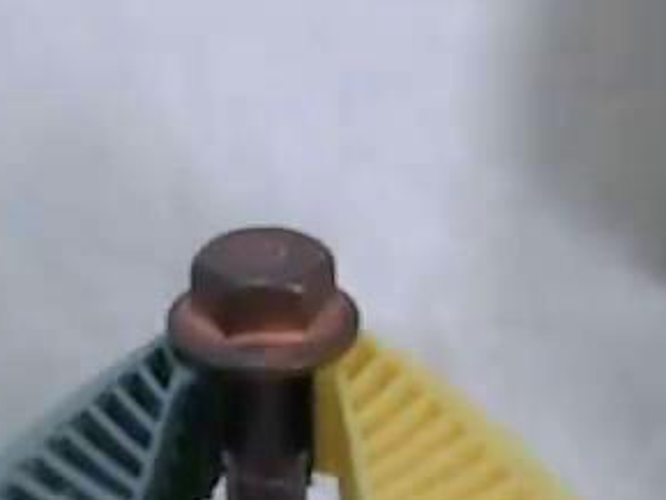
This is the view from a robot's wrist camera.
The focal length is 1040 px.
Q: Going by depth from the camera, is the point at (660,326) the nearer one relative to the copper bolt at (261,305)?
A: Nope.
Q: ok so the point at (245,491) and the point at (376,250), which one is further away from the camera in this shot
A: The point at (376,250).
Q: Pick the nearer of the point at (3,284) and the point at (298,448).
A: The point at (298,448).
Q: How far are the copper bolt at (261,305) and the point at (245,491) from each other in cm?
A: About 2.1 cm.
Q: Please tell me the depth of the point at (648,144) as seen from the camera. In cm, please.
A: About 17.5 cm.
